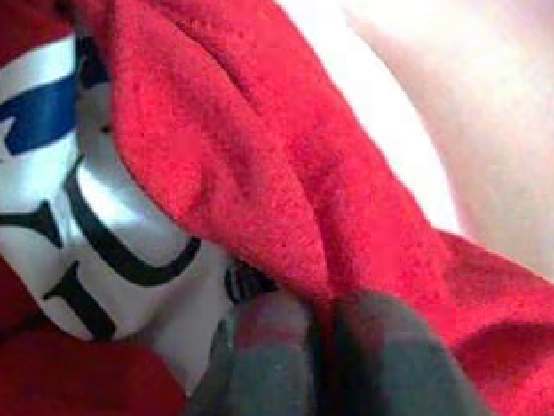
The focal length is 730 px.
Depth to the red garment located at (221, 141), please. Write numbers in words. ninety-nine millimetres
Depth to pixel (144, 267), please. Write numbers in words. one hundred twenty millimetres
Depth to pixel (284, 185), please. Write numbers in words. ninety-six millimetres
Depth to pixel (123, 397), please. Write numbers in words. one hundred twenty-nine millimetres
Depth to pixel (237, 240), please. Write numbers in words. ninety-four millimetres
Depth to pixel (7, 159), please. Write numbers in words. one hundred eighteen millimetres
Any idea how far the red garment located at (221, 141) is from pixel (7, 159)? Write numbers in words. forty-one millimetres
